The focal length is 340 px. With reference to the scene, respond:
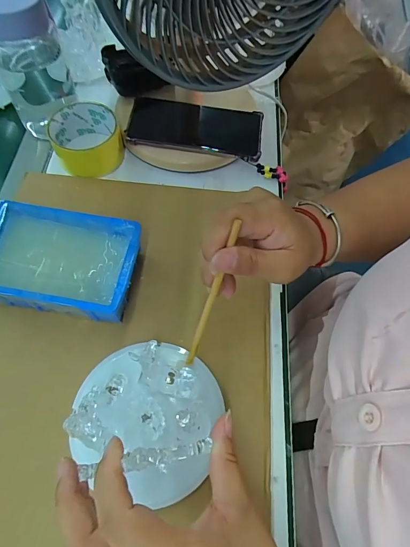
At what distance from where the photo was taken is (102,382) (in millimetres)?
303

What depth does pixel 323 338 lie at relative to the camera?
0.39 m

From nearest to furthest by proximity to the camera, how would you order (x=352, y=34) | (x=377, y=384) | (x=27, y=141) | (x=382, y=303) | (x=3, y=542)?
(x=377, y=384) → (x=382, y=303) → (x=3, y=542) → (x=27, y=141) → (x=352, y=34)

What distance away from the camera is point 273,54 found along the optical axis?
321 mm

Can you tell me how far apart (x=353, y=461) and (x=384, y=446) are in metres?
0.03

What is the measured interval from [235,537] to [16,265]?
267mm

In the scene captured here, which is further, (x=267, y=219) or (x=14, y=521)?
(x=14, y=521)

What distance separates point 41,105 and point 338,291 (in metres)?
0.44

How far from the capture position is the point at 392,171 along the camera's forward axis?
34.9cm

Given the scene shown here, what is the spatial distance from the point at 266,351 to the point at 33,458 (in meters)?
0.26

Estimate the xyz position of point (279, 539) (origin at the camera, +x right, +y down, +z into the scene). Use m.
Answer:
(0.058, 0.207, 0.268)

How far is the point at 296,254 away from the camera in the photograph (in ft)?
0.79

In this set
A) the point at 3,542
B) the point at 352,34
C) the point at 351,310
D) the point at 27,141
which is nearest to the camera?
the point at 351,310

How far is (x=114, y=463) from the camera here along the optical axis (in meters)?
0.18

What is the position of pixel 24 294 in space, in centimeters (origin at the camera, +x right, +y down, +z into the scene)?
(-15.7, 1.8, 29.9)

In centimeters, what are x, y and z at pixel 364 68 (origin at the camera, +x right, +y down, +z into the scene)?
(33.6, -43.3, 72.7)

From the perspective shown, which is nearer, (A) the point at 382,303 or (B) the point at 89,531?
(B) the point at 89,531

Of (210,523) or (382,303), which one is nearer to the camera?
(210,523)

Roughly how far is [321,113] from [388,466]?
2.902ft

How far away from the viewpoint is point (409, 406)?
0.600ft

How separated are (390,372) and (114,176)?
36.4cm

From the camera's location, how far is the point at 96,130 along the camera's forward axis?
1.501 ft

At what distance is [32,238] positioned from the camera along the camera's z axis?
333 mm
